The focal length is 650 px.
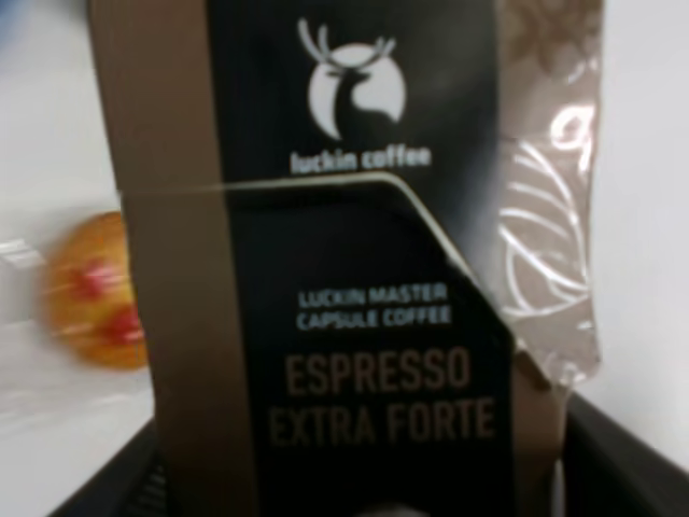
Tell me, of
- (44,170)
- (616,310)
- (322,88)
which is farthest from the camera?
(616,310)

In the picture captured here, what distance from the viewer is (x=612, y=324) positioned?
0.423 metres

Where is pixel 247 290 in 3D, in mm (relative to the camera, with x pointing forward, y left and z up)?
(79, 12, -4)

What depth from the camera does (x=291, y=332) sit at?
0.080m

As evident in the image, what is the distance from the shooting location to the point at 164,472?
0.277ft

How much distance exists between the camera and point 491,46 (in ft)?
0.249

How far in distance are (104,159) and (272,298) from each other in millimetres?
246

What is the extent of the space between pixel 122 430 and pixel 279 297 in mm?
239

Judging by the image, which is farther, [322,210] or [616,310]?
[616,310]

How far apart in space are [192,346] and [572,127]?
53mm

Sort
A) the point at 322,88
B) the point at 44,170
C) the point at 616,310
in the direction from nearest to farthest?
the point at 322,88
the point at 44,170
the point at 616,310

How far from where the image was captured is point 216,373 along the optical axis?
81 mm

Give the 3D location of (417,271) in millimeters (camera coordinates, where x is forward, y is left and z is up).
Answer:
(79, -9, -2)

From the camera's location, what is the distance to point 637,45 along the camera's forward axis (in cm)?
45.5

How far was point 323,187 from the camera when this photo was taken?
0.254 feet

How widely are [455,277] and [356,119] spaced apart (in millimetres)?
22

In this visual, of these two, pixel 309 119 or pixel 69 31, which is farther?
pixel 69 31

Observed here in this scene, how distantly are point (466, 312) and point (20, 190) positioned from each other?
258 millimetres

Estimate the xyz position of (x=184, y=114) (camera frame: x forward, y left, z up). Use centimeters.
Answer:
(7.6, 1.8, 1.6)

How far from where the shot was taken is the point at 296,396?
8.1 centimetres

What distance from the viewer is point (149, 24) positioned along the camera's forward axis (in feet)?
0.245

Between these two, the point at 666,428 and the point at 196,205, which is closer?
the point at 196,205
